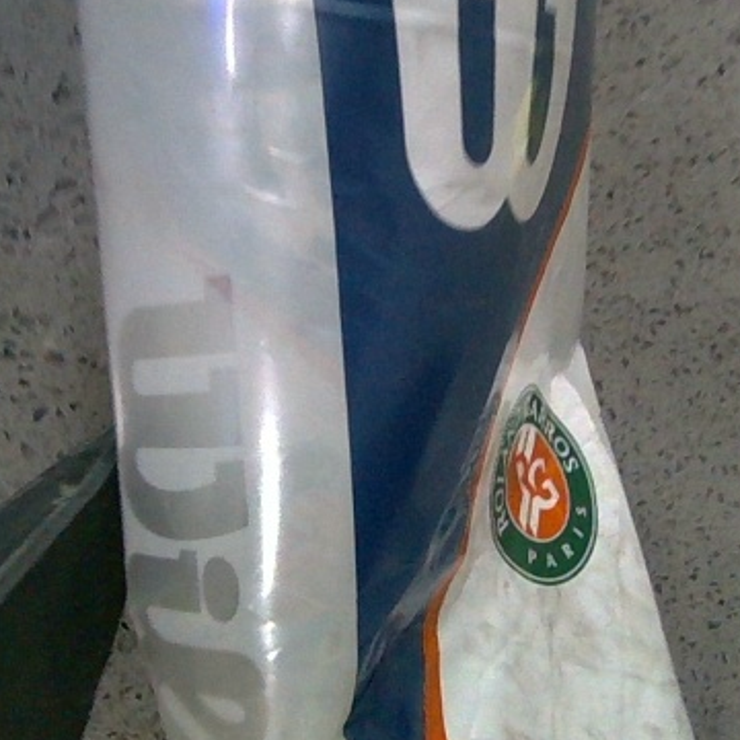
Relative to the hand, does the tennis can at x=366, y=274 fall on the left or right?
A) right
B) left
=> B) left
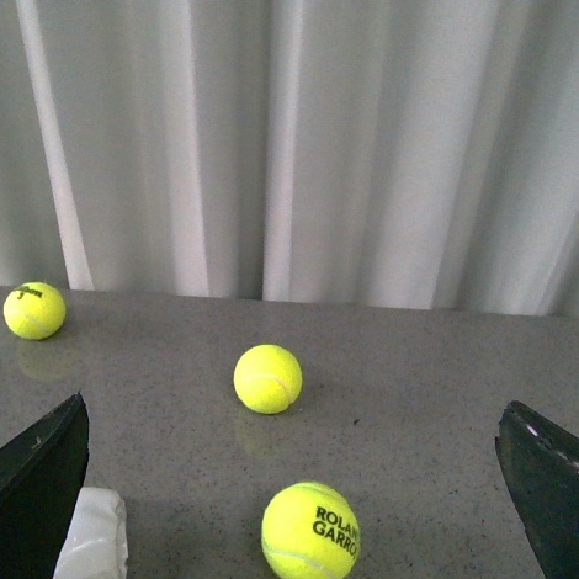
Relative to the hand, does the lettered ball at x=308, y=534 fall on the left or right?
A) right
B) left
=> A) right
